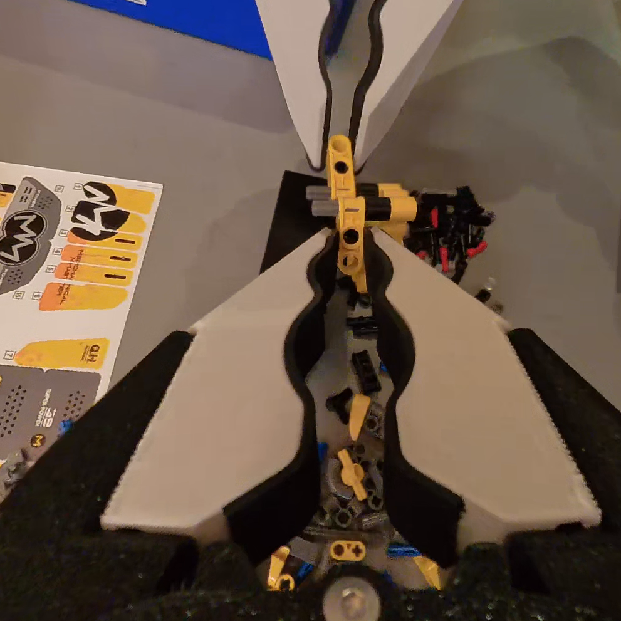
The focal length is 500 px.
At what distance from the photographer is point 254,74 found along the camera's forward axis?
35.6 centimetres

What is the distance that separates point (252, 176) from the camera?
318mm

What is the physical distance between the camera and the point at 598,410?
76 millimetres

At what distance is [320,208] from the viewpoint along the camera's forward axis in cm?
15.1

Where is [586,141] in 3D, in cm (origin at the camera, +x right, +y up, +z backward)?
(21.4, 13.1, -36.4)

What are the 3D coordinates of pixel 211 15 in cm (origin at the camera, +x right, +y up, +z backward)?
(-6.5, 20.2, -34.1)

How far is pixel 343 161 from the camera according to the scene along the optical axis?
0.523ft

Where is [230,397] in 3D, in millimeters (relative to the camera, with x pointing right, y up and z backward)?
(-12, -14, -84)

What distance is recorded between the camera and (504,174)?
1.118ft

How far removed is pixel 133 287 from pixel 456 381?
229mm

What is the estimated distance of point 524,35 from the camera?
411 millimetres

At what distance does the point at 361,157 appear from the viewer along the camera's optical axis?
6.61 inches

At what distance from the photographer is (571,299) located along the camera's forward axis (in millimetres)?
302
